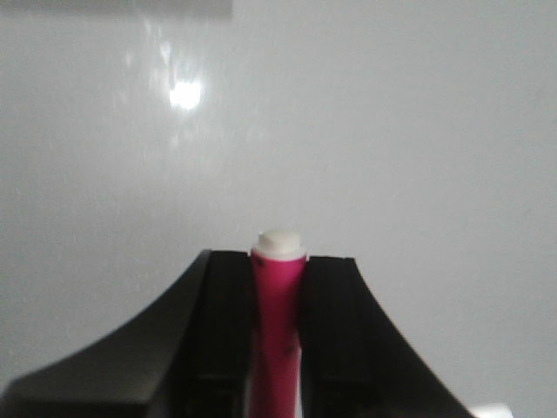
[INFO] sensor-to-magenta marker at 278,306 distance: 0.107 m
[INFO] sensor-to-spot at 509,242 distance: 0.242 m
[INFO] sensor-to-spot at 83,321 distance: 0.222 m
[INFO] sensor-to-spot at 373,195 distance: 0.245 m
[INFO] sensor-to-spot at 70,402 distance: 0.059 m
